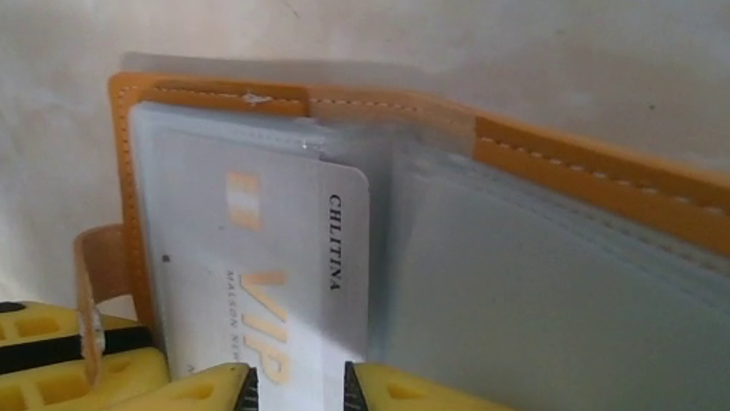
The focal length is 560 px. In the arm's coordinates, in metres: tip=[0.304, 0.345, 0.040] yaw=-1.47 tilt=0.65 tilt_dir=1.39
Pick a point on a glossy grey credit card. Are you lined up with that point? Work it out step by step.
Glossy grey credit card: pixel (286, 259)
Spot straight below the gripper: (342, 353)
Offset right in the picture ~ -0.013 m
Offset up in the picture ~ 0.015 m
Picture right, in the arm's axes = (cos(yaw), sin(yaw)) = (cos(-1.47), sin(-1.47)) = (0.101, -0.995)
Picture up, in the arm's axes = (-sin(yaw), cos(yaw)) = (0.995, 0.101)
Move = offset right * picture right + offset up * picture up = -0.013 * (0.101, -0.995) + 0.015 * (0.995, 0.101) = (0.014, 0.014) m
Target = tip + move = (0.304, 0.345) + (0.014, 0.014) = (0.318, 0.359) m
Length of the move = sqrt(0.014**2 + 0.014**2) = 0.01980 m
Lined up (within 0.02 m)? 0.01980 < 0.02, so yes
